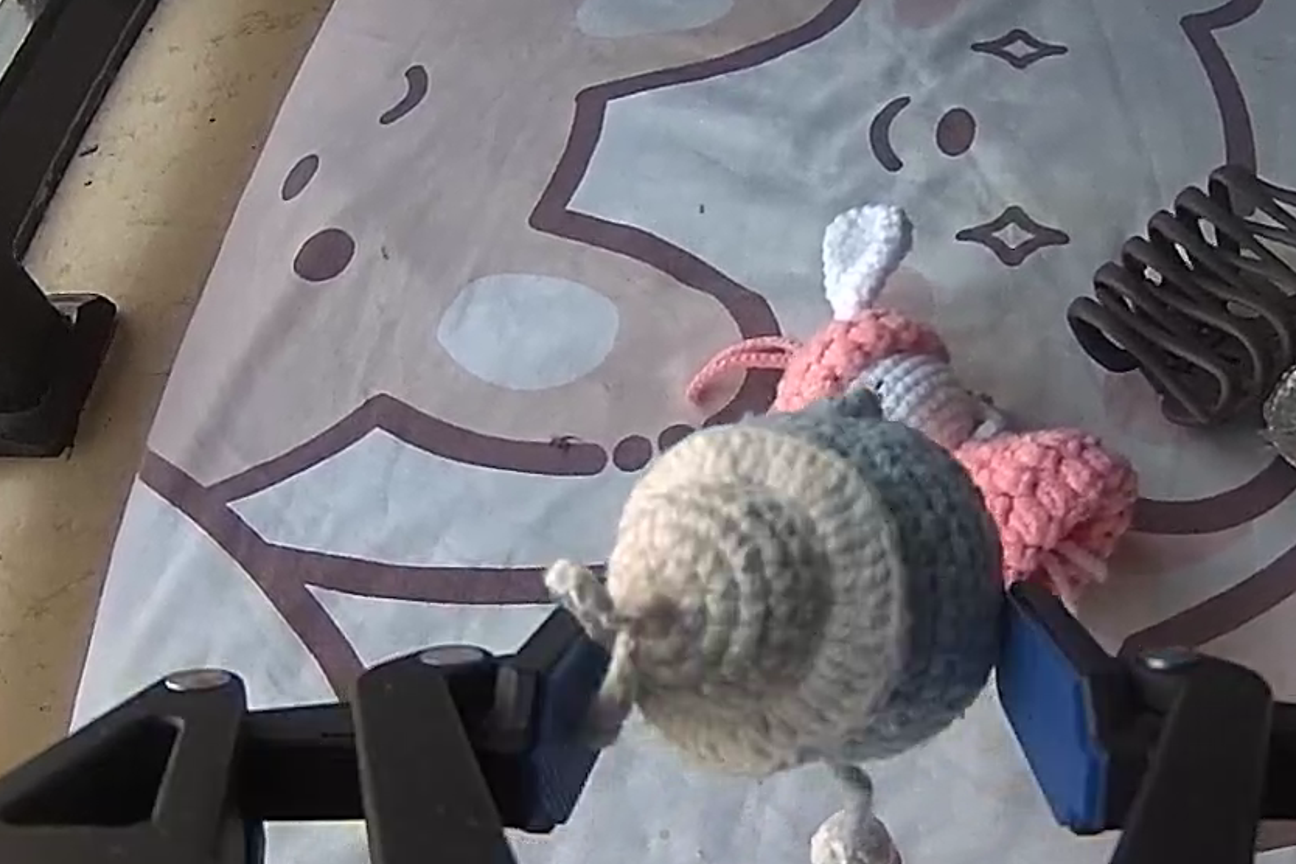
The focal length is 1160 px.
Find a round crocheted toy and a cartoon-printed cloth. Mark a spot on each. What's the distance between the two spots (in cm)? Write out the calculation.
Round crocheted toy: at (802, 595), depth ≈ 12.9 cm
Cartoon-printed cloth: at (586, 104), depth ≈ 44.1 cm
Gap in the image plane ≈ 14.9 cm
Depth gap = 44.1 - 12.9 = 31.2 cm
Total distance = sqrt(gap in the image plane^2 + depth gap^2) = sqrt(14.9^2 + 31.2^2) = 34.6 cm
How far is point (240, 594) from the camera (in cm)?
33.1
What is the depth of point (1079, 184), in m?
0.41
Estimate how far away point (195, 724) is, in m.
0.08
